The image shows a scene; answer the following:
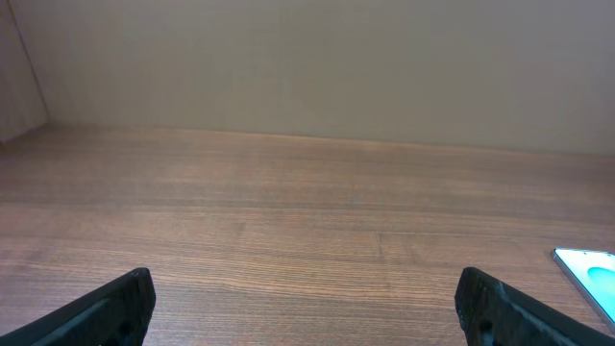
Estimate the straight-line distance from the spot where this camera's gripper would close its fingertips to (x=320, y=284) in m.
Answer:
0.228

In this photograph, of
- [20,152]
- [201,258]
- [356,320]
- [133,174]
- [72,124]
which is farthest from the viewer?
[72,124]

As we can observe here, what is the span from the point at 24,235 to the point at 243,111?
385 mm

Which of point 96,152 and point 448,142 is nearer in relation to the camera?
point 96,152

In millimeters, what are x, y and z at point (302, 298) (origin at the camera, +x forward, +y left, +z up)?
(294, 6, -118)

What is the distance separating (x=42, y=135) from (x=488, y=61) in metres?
0.840

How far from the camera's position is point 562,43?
1.738ft

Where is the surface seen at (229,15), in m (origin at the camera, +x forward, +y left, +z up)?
(0.534, 0.136, 0.273)

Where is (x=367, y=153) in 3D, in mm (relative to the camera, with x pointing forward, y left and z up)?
(580, -110, 38)

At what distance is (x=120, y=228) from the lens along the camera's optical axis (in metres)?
0.366

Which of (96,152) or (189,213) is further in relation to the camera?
(96,152)

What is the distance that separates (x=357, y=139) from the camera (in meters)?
0.632

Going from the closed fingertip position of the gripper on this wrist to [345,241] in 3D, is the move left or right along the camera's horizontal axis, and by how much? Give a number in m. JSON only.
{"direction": "right", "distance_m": 0.045}

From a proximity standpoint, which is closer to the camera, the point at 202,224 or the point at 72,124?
the point at 202,224

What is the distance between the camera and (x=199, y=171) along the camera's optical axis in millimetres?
495

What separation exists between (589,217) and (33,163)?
843 mm

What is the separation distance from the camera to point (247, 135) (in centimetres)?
62.2

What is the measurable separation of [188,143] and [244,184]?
0.188 metres

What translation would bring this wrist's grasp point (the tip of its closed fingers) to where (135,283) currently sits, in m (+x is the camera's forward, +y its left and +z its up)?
(-0.010, 0.047, 0.004)

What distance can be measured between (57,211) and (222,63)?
35.1 cm

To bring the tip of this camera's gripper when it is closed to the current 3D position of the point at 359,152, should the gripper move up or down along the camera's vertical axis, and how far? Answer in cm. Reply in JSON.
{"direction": "up", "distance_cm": 7.4}

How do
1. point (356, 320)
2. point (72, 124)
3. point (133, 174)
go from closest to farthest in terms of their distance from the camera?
point (356, 320) → point (133, 174) → point (72, 124)

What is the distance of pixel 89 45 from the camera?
572 mm

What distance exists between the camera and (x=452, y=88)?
57.8 centimetres

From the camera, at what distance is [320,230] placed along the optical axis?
383 mm

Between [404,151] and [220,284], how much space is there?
0.426 m

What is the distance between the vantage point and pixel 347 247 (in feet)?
1.175
